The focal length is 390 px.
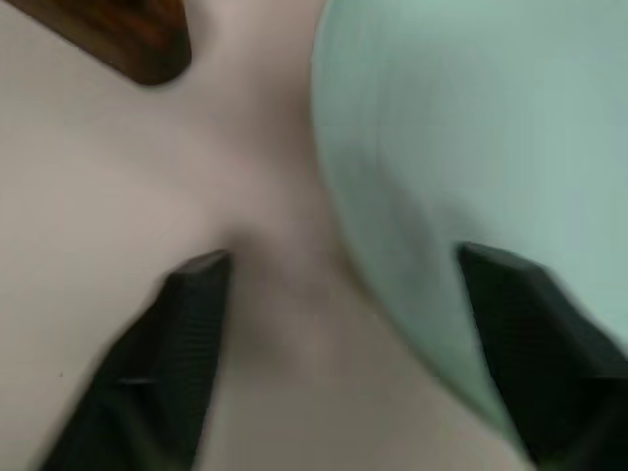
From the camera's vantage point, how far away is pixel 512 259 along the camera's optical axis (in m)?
0.083

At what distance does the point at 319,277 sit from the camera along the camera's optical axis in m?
0.115

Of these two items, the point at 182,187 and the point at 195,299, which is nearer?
the point at 195,299

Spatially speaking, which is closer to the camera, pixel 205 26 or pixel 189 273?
pixel 189 273

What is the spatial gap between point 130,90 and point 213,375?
0.091m

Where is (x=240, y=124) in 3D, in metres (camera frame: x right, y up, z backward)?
(-0.021, 0.035, -0.120)

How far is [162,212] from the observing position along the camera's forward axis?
0.370ft

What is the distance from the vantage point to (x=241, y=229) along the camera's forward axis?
0.115 meters

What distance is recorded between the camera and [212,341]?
0.082 m

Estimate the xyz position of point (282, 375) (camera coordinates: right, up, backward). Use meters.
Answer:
(-0.007, -0.038, -0.104)

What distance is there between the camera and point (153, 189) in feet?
0.374

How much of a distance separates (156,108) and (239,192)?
3.7 centimetres

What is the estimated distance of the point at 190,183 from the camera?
116 mm

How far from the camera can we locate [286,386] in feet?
0.338

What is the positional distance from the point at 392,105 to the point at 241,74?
4.8 centimetres

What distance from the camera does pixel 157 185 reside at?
0.375 ft

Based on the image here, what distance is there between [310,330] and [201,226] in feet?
0.144

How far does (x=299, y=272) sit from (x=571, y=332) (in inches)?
2.72

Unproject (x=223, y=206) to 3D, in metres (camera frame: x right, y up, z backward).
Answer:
(-0.026, 0.009, -0.116)

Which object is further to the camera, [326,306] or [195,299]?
[326,306]
